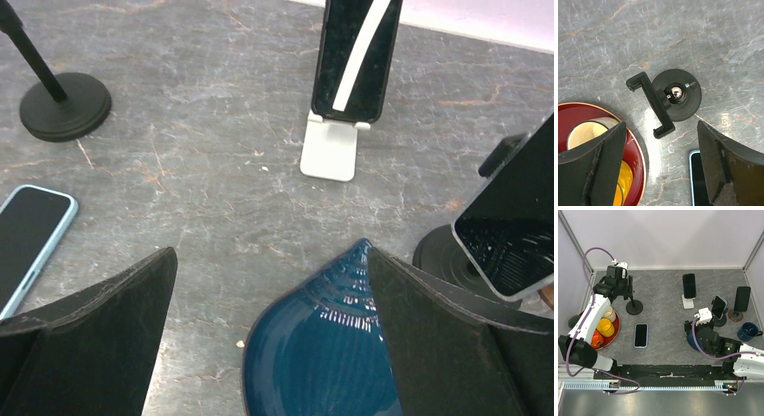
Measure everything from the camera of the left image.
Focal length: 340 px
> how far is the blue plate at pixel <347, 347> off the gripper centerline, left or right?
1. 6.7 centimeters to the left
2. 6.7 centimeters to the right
2
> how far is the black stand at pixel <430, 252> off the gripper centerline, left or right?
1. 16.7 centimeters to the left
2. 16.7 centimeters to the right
2
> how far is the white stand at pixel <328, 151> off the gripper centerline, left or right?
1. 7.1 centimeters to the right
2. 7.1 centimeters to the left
1
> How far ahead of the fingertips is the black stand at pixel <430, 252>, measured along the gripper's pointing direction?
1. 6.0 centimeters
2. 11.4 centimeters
2
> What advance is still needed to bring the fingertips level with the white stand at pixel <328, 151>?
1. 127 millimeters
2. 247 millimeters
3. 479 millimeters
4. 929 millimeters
2
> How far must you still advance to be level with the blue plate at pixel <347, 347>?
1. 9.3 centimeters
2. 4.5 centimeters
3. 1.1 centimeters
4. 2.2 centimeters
4
